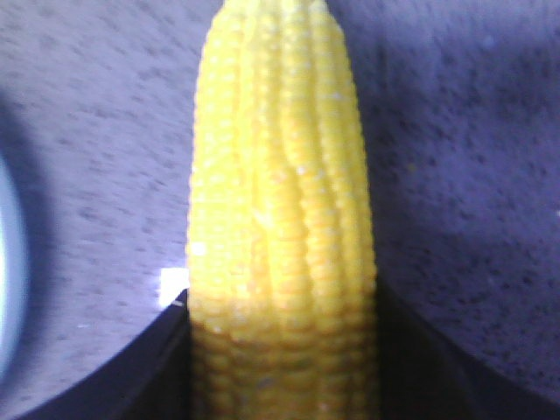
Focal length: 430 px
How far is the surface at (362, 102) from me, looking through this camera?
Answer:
14.4 cm
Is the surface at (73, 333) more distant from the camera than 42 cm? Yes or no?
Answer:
no
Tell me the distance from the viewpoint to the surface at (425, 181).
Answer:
14.0 cm
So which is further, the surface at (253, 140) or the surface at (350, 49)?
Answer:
the surface at (350, 49)
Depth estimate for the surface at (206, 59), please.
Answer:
11.0 cm
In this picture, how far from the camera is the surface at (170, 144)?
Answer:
16.1 cm
